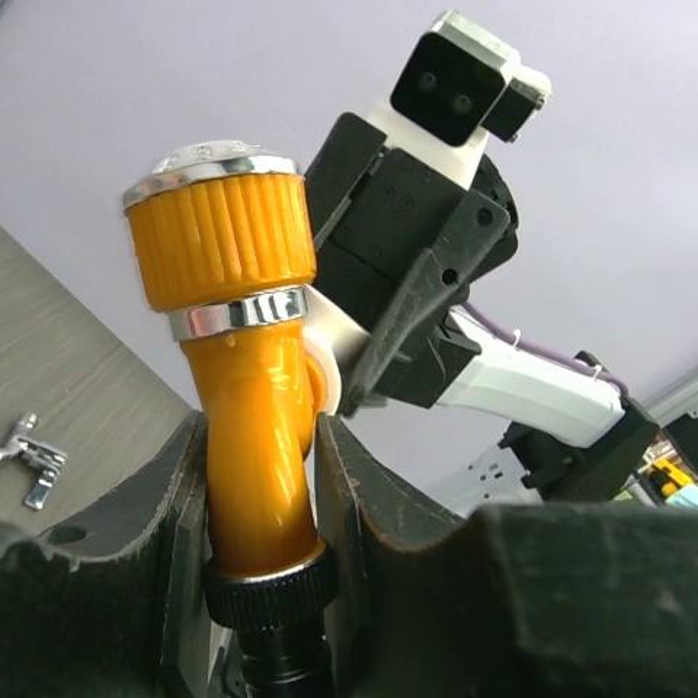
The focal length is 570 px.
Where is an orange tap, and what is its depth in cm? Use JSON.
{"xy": [215, 214], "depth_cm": 10.9}
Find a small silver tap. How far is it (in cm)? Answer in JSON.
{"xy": [38, 454], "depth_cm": 54.4}
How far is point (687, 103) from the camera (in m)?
0.661
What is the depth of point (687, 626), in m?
0.030
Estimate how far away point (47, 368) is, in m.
0.667
